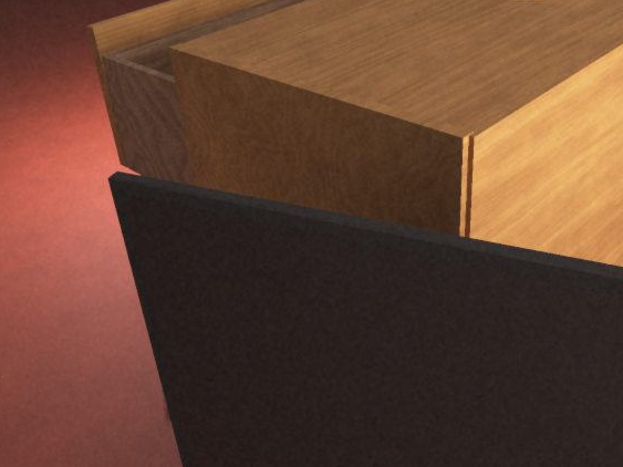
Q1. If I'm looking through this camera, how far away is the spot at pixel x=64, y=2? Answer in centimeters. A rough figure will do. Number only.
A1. 270

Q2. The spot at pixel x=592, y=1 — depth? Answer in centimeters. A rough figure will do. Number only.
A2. 56

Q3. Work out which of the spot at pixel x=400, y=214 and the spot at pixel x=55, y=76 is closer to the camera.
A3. spot at pixel x=400, y=214

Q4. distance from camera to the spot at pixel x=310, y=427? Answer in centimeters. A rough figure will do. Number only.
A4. 41

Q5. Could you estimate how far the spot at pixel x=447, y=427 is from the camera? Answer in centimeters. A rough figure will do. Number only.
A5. 36

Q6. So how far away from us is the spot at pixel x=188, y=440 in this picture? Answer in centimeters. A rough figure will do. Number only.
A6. 48

